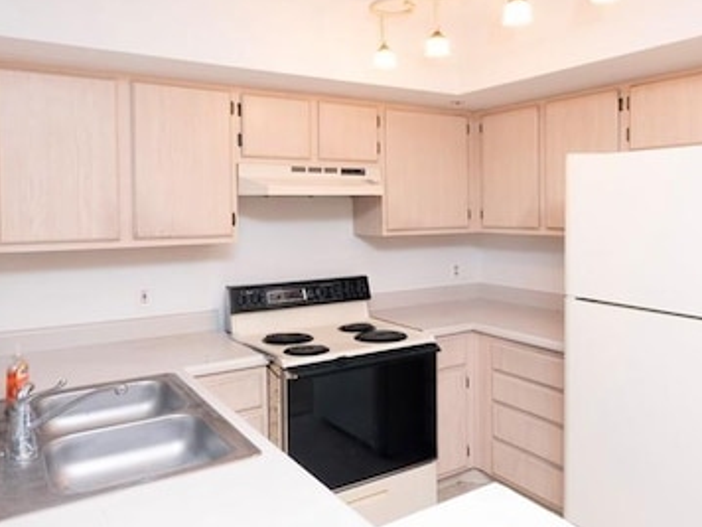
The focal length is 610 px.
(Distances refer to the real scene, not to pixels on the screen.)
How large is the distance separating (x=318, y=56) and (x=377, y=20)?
343mm

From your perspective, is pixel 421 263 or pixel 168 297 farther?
pixel 421 263

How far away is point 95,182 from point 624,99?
2.30 meters

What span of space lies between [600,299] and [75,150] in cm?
209

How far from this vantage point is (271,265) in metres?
3.25

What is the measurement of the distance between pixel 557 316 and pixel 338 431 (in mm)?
1421

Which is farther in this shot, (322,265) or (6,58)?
(322,265)

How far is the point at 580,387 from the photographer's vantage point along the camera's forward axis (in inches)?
89.4

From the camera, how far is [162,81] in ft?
8.66

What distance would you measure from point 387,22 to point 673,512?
7.45 feet

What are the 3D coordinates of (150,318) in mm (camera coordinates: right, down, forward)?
(-914, 247, 2954)

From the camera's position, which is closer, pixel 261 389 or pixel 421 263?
pixel 261 389

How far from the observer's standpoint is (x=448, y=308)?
359cm

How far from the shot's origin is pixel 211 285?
3097mm

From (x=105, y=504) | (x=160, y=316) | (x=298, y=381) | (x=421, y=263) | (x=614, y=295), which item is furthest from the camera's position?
(x=421, y=263)

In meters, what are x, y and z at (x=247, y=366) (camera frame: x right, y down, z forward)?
(-0.41, 0.41, 2.58)

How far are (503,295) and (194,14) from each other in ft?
7.93

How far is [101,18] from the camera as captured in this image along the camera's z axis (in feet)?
7.39

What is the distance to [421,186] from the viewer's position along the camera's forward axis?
3335mm

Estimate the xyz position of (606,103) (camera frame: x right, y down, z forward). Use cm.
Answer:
(120, -75, 272)

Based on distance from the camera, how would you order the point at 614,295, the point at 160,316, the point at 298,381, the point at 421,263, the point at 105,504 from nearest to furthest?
the point at 105,504
the point at 614,295
the point at 298,381
the point at 160,316
the point at 421,263

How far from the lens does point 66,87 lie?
246 centimetres

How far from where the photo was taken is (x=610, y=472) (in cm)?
217
